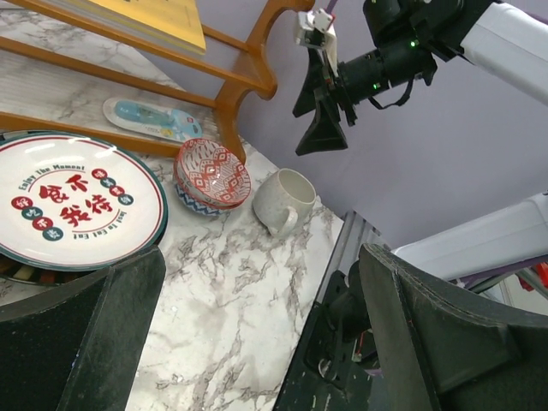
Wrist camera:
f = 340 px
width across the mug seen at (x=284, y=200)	10.8 cm
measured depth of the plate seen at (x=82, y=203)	39.1 cm
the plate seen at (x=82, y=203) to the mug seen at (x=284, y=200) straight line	27.6 cm
